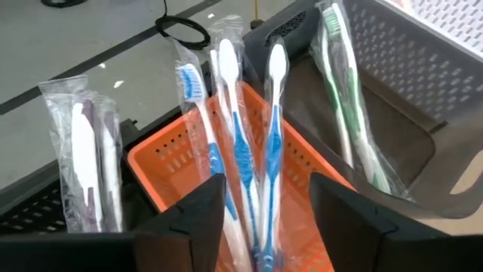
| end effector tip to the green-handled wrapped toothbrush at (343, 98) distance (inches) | 5.9 |
